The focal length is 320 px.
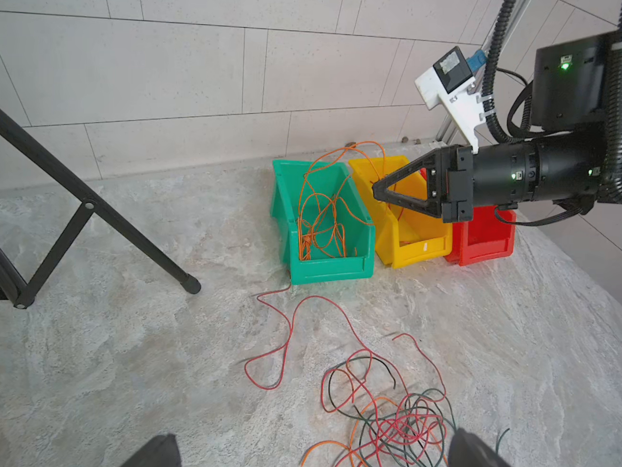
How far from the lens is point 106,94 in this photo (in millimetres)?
463

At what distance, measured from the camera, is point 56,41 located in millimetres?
410

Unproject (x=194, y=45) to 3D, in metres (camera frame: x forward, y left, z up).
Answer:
(0.480, 0.164, 0.246)

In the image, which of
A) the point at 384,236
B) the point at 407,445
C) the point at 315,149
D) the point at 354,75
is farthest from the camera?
the point at 315,149

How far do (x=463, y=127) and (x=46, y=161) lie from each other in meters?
0.37

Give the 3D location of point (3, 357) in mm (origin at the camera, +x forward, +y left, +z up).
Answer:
(314, 306, -116)

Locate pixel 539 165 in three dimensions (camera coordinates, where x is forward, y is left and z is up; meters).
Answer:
(0.308, -0.218, 0.060)

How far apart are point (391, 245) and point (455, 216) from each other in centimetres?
14.0

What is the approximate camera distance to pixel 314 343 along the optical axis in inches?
15.40

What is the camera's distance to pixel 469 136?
33.8 centimetres

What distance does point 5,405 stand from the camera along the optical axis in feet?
0.94

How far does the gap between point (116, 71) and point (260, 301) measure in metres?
0.35

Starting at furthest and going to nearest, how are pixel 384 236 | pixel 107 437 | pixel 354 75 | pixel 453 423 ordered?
pixel 354 75
pixel 384 236
pixel 453 423
pixel 107 437

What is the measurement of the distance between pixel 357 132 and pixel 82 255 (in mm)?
558

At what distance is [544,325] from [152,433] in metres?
0.56

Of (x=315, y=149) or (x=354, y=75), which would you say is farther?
(x=315, y=149)

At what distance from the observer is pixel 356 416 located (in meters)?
0.34

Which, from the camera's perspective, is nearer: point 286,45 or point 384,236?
point 384,236

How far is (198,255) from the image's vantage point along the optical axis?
0.45m

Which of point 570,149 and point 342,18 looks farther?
point 342,18

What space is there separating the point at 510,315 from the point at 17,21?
735 millimetres

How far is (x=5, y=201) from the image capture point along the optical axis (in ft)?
1.44

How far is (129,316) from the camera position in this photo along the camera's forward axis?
0.37 m
